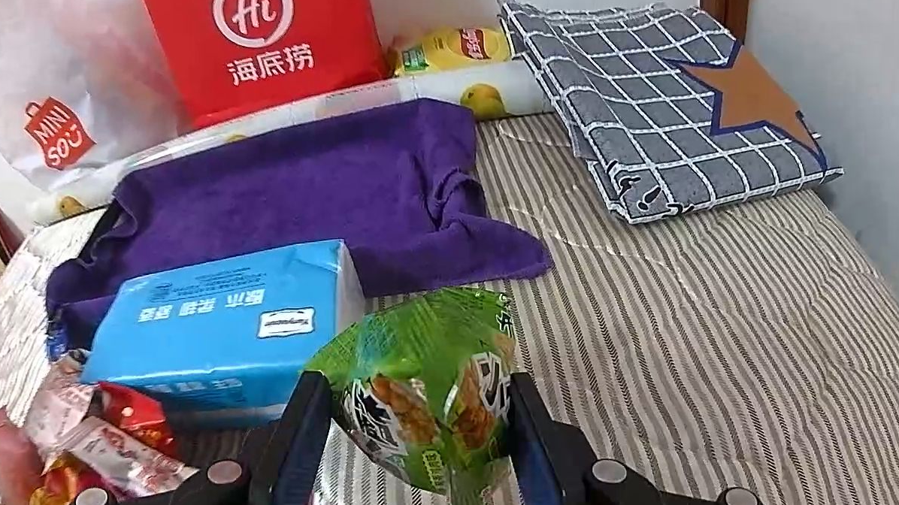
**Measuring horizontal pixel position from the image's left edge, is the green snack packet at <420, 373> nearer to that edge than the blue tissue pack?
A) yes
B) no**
B)

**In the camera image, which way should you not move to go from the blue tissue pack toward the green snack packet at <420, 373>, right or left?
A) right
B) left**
B)

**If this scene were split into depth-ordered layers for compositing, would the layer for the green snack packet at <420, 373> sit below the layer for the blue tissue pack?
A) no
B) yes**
A)

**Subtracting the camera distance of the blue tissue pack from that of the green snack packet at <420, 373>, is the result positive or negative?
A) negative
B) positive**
A)

